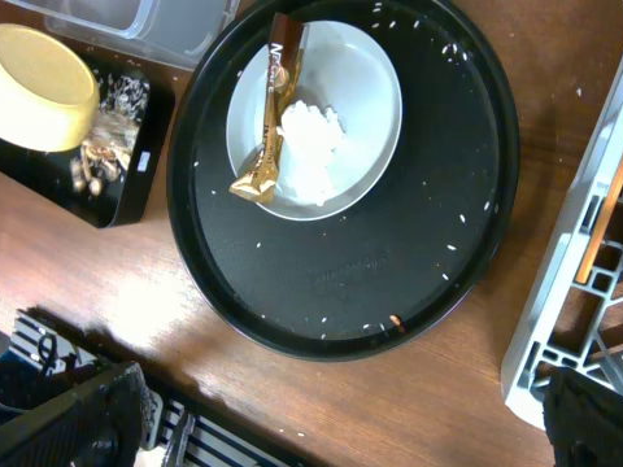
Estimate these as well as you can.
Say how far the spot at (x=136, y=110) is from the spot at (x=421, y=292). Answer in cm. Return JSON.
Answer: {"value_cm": 40.4}
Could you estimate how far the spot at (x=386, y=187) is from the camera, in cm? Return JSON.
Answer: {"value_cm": 38.2}
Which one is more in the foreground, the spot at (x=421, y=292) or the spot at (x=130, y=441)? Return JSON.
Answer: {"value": "spot at (x=130, y=441)"}
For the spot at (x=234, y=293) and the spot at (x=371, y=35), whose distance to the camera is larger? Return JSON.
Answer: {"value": "spot at (x=234, y=293)"}
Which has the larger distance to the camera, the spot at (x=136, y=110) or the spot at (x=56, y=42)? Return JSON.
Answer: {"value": "spot at (x=136, y=110)"}
